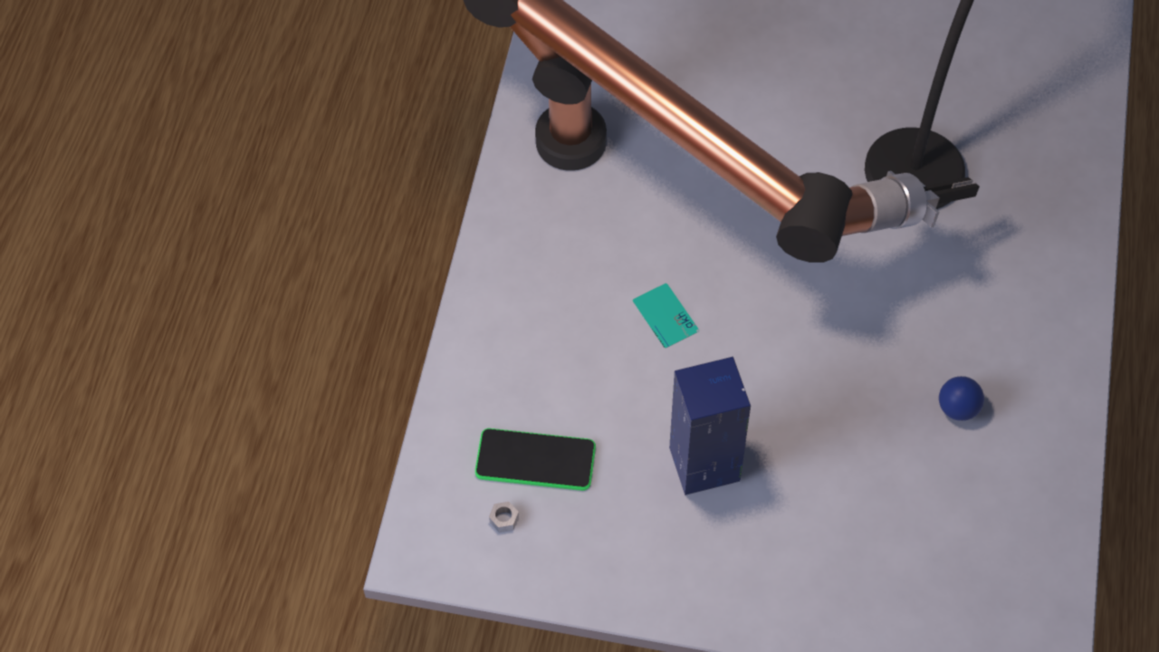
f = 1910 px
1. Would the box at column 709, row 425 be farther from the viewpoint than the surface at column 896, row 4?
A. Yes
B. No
B.
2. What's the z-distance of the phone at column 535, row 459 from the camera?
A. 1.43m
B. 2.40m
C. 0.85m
B.
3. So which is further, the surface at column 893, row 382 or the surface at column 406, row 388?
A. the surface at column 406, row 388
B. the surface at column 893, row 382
A.
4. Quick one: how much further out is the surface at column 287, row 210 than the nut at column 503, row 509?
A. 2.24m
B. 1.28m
B.
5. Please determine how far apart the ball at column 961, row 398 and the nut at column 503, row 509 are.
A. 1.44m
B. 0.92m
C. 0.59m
C.
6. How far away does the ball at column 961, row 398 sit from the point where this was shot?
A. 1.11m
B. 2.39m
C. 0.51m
B.
